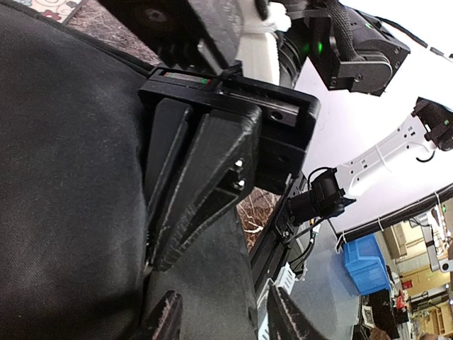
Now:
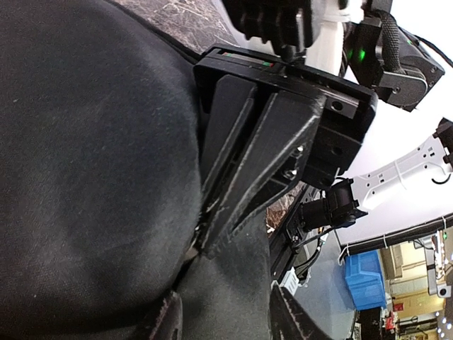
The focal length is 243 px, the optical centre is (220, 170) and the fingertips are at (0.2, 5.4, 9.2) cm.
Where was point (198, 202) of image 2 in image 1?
[146, 223]
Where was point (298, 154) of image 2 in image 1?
[238, 168]
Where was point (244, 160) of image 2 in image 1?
[180, 182]
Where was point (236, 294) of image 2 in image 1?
[203, 299]
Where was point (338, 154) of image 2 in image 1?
[286, 161]
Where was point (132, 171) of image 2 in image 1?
[87, 202]
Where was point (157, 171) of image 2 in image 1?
[108, 198]
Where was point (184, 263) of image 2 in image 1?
[145, 277]
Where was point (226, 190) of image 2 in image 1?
[167, 211]
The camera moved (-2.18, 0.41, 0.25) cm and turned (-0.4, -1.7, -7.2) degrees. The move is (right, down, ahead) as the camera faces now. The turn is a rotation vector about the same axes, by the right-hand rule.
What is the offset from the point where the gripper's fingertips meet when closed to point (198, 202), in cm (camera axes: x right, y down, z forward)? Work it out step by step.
Same point in image 1: (146, 223)
Lens distortion: small
Corrected for the turn = (146, 223) rotated by (0.4, 1.7, 7.2) degrees = (148, 212)
Disparity in x = 148 - 198 = -50 px
Pixels from centre = 148 - 220 = -72 px
Depth = (focal length · move right - pixels from centre · move ahead) / disparity = (243 · (-2.18) - (-72) · 0.25) / (-50) = (-529.74 - (-18)) / (-50) = -511.74 / (-50) = 10.2 cm
Right of the camera = (x - centre x) · depth / focal length = (198 - 220) · 10.2 / 243 = -0.9 cm
Down from the camera = (y - centre y) · depth / focal length = (202 - 170) · 10.2 / 243 = 1.3 cm
From the fingertips = (right, down, depth) - fingertips = (-0.9, 1.3, 10.2) - (0.2, 5.4, 9.2) = (-1.1, -4.1, 1.0) cm
Is that point where the fingertips would close? no
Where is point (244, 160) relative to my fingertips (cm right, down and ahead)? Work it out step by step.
Same point in image 1: (180, 182)
Lens distortion: small
Corrected for the turn = (180, 182) rotated by (0.4, 1.7, 7.2) degrees = (186, 176)
Disparity in x = 186 - 244 = -58 px
Pixels from centre = 186 - 220 = -34 px
Depth = (focal length · move right - pixels from centre · move ahead) / disparity = (243 · (-2.18) - (-34) · 0.25) / (-58) = (-529.74 - (-8.5)) / (-58) = -521.24 / (-58) = 9.0 cm
Right of the camera = (x - centre x) · depth / focal length = (244 - 220) · 9.0 / 243 = 0.9 cm
Down from the camera = (y - centre y) · depth / focal length = (160 - 170) · 9.0 / 243 = -0.4 cm
From the fingertips = (right, down, depth) - fingertips = (0.9, -0.4, 9.0) - (0.2, 5.4, 9.2) = (0.7, -5.8, -0.2) cm
Is that point where the fingertips would close? no
